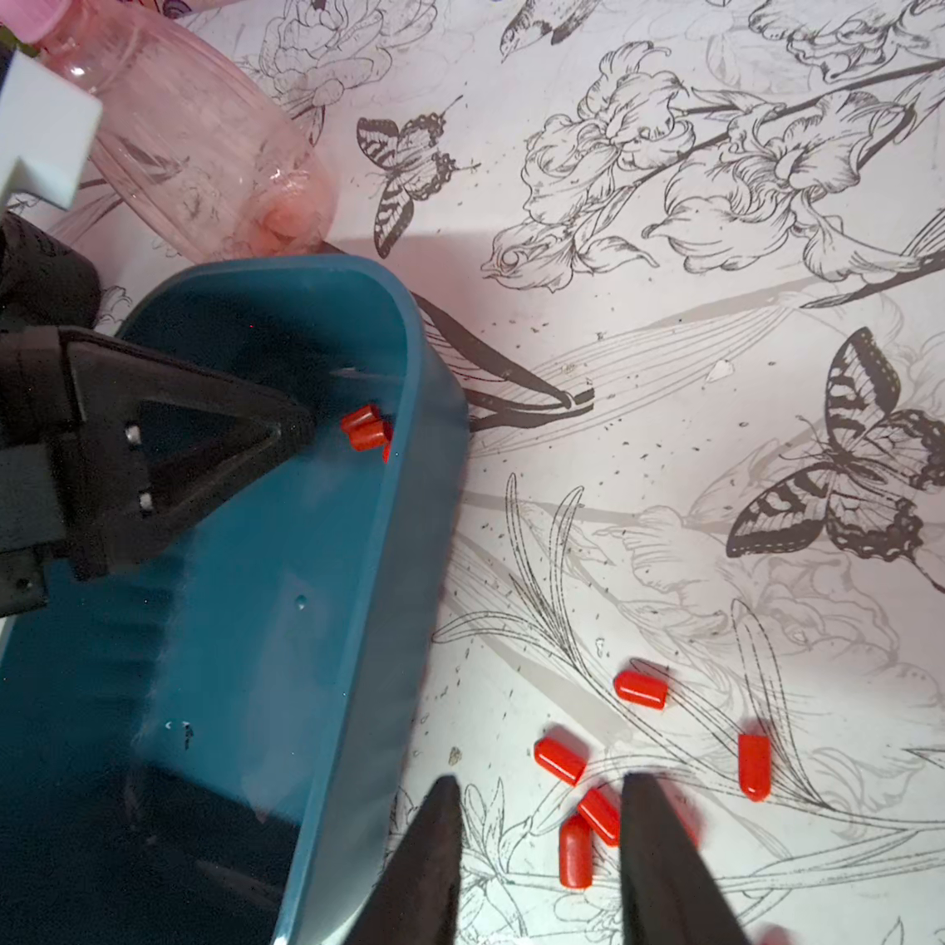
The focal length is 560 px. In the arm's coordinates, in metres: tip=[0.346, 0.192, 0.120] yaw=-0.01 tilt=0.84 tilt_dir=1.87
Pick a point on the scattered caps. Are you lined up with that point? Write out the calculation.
Scattered caps: at (598, 816)
Spot straight below the gripper: (646, 750)
Error right in the picture ≈ -0.016 m
Error up in the picture ≈ -0.019 m
Picture right, in the arm's axes = (cos(yaw), sin(yaw)) = (cos(-0.01), sin(-0.01)) = (1.000, -0.010)
Picture up, in the arm's axes = (-sin(yaw), cos(yaw)) = (0.010, 1.000)
Move = error right × picture right + error up × picture up = -0.016 × (1.000, -0.010) + (-0.019) × (0.010, 1.000) = (-0.016, -0.019) m
Goal = tip + move = (0.346, 0.192) + (-0.016, -0.019) = (0.330, 0.173) m
Distance to move = √((-0.016)² + (-0.019)²) = 0.025 m
Lined up (within 0.02 m)? 0.025 ≥ 0.02, so no
